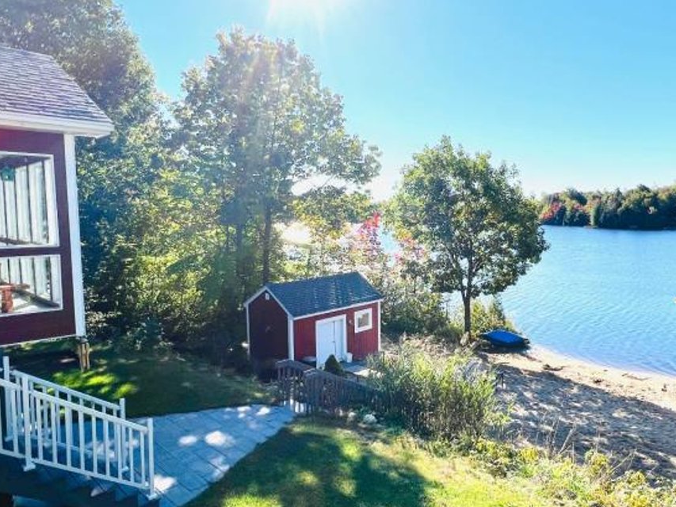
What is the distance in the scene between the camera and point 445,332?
76.7 ft

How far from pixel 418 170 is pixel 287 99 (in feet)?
20.8

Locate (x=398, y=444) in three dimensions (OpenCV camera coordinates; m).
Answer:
(1.08, 3.28, 9.11)

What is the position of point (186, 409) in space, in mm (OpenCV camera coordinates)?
(-3046, 3255, 11831)

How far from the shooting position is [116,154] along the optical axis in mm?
19552

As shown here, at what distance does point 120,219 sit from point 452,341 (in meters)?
13.6

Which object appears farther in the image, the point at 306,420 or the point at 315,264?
the point at 315,264

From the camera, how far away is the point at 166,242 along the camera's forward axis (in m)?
20.3

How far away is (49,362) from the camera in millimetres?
15378

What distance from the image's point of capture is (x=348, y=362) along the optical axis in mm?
17764

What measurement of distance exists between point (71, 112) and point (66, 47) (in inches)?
550

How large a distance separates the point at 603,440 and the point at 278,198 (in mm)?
12497

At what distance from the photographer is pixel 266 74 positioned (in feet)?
60.6

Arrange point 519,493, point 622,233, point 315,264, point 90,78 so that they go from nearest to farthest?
point 519,493 < point 90,78 < point 315,264 < point 622,233

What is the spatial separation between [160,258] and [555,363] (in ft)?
50.6

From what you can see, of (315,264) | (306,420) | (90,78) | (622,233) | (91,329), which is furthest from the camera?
(622,233)

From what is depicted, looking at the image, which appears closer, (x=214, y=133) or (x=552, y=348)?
(x=214, y=133)

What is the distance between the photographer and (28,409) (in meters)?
6.34

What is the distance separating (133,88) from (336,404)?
15957mm

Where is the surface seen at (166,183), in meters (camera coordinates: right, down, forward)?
(-6.06, -2.56, 20.79)

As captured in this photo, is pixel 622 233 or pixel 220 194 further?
pixel 622 233

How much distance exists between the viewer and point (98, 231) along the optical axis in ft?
57.3

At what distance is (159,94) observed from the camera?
24315 mm
